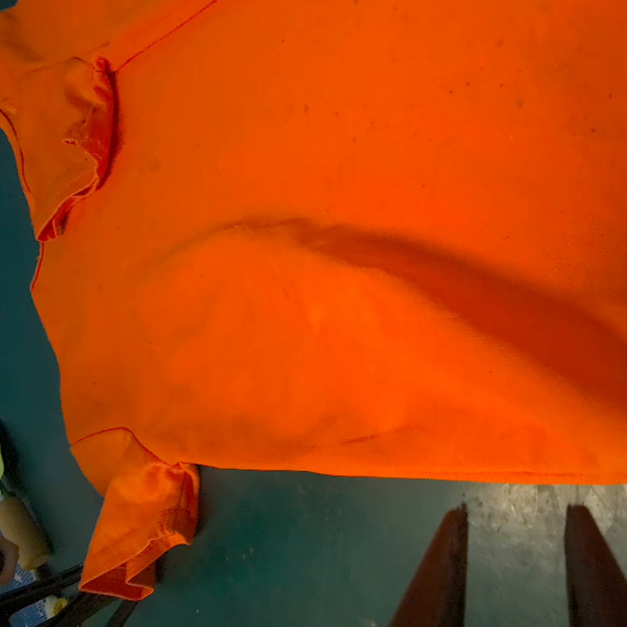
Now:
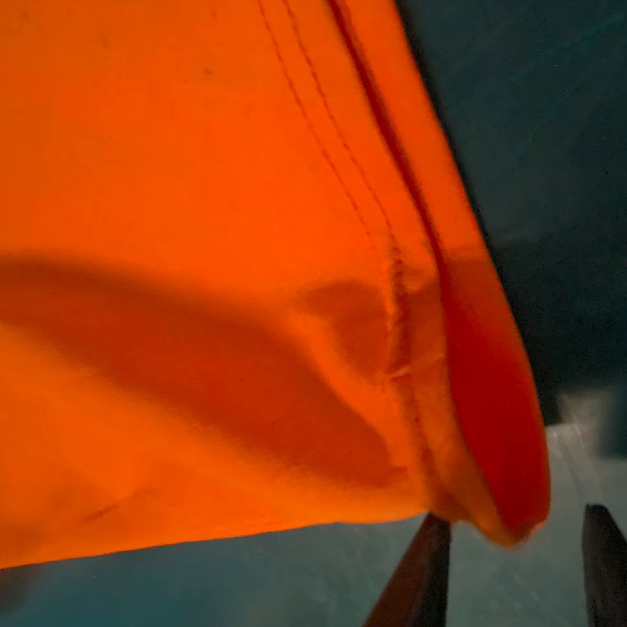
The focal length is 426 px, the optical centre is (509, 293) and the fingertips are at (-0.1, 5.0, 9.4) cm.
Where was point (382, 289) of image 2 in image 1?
out of view
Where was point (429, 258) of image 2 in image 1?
out of view
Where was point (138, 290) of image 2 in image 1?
[480, 269]
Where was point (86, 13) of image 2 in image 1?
[513, 86]
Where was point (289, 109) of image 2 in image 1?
out of view
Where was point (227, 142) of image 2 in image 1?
[591, 177]
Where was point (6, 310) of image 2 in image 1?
[384, 265]
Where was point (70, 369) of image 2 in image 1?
[434, 311]
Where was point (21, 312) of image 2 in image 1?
[394, 268]
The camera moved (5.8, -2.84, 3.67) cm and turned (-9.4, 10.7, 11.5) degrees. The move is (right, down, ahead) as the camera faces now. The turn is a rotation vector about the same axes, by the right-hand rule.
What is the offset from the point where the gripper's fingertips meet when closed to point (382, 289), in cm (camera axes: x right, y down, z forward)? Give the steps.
Match in image 1: out of view, so can't triangulate
Depth ≈ 10.1 cm
Right of the camera = (x − centre x) × depth ÷ focal length = (382 − 509) × 10.1 ÷ 426 = -3.0 cm
Down from the camera = (y − centre y) × depth ÷ focal length = (289 − 293) × 10.1 ÷ 426 = -0.1 cm
Offset = (right, down, depth) − fingertips = (-3.0, -0.1, 10.1) − (-0.1, 5.0, 9.4) = (-2.9, -5.1, 0.7) cm
Between the fingers? no
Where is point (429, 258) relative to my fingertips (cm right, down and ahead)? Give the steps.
Match in image 1: out of view, so can't triangulate
Depth ≈ 9.8 cm
Right of the camera = (x − centre x) × depth ÷ focal length = (429 − 509) × 9.8 ÷ 426 = -1.8 cm
Down from the camera = (y − centre y) × depth ÷ focal length = (258 − 293) × 9.8 ÷ 426 = -0.8 cm
Offset = (right, down, depth) − fingertips = (-1.8, -0.8, 9.8) − (-0.1, 5.0, 9.4) = (-1.7, -5.8, 0.4) cm
Between the fingers? no
